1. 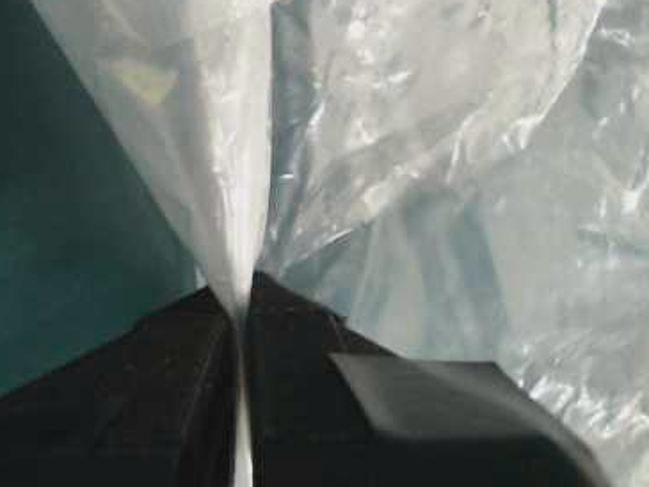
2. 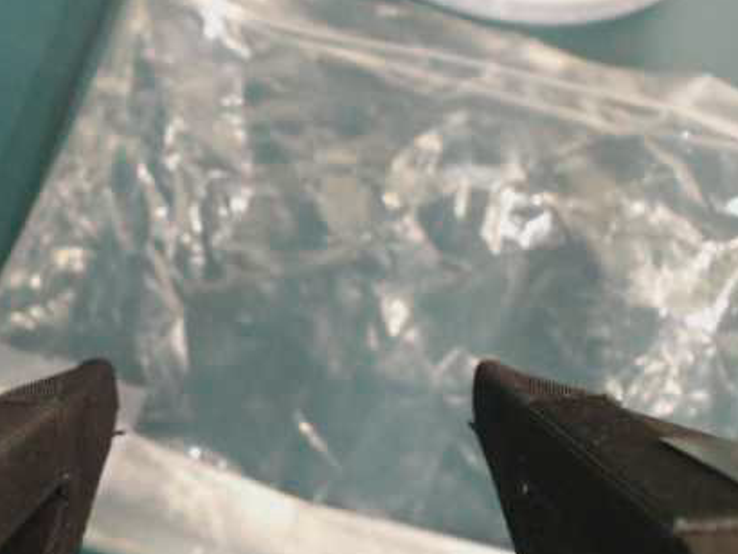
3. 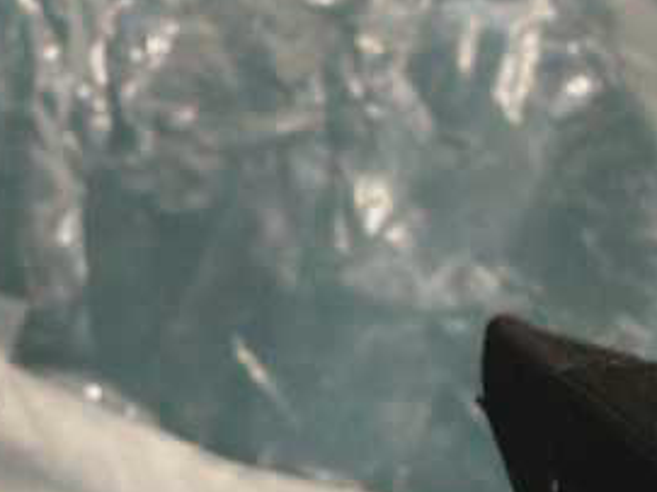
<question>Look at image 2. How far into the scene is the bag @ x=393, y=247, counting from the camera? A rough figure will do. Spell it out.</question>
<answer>Thirty-eight centimetres</answer>
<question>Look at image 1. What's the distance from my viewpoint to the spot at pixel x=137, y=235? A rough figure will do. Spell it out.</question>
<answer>Sixteen centimetres</answer>
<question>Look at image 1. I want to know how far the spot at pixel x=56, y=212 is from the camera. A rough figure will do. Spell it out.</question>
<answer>Fifteen centimetres</answer>
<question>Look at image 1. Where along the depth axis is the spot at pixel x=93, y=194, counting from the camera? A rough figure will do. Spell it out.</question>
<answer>Sixteen centimetres</answer>
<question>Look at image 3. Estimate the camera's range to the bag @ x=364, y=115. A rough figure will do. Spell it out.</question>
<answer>Thirty-seven centimetres</answer>
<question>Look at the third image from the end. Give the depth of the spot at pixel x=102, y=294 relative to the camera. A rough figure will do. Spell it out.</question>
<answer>Sixteen centimetres</answer>
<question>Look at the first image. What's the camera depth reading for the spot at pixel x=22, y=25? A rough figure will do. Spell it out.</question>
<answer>Fifteen centimetres</answer>
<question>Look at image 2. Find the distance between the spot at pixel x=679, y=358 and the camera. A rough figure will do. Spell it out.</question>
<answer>Thirty-eight centimetres</answer>
